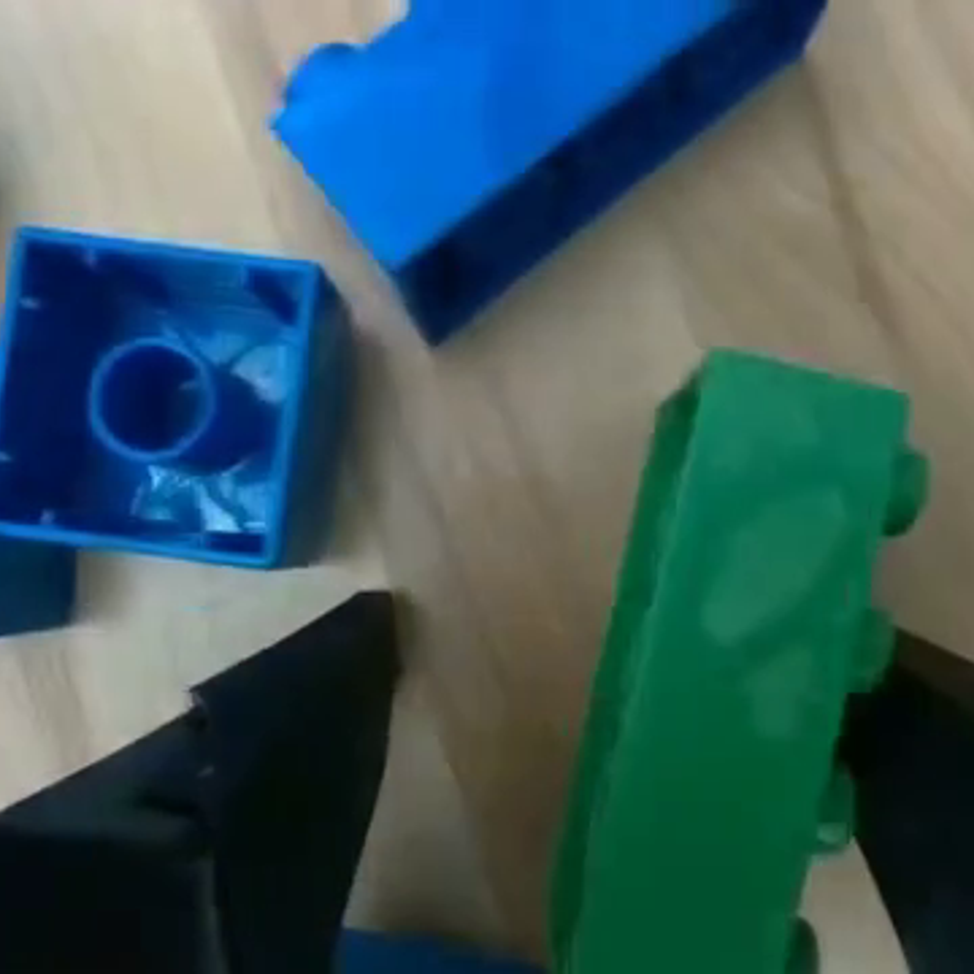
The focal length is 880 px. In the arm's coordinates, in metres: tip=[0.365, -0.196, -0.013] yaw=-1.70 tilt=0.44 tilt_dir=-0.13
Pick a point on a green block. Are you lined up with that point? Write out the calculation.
Green block: at (745, 650)
Spot straight below the gripper: (612, 647)
Offset right in the picture ~ 0.006 m
Offset up in the picture ~ 0.003 m
Picture right, in the arm's axes = (cos(yaw), sin(yaw)) = (cos(-1.70), sin(-1.70)) = (-0.129, -0.992)
Picture up, in the arm's axes = (-sin(yaw), cos(yaw)) = (0.992, -0.129)
Move = offset right * picture right + offset up * picture up = 0.006 * (-0.129, -0.992) + 0.003 * (0.992, -0.129) = (0.002, -0.006) m
Goal = tip + move = (0.365, -0.196) + (0.002, -0.006) = (0.367, -0.202) m
Distance to move = sqrt(0.002**2 + (-0.006)**2) = 0.006 m
Lined up (within 0.02 m)? 0.006 < 0.02, so yes
